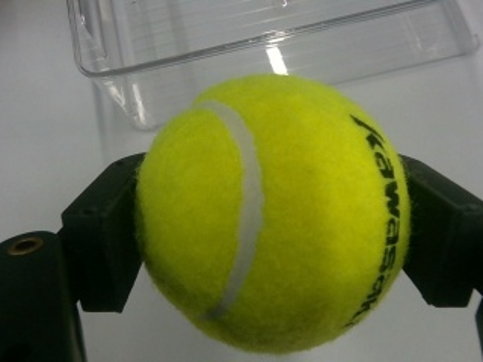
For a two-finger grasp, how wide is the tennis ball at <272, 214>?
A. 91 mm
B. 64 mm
B. 64 mm
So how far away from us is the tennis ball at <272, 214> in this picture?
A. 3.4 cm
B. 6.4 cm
B. 6.4 cm
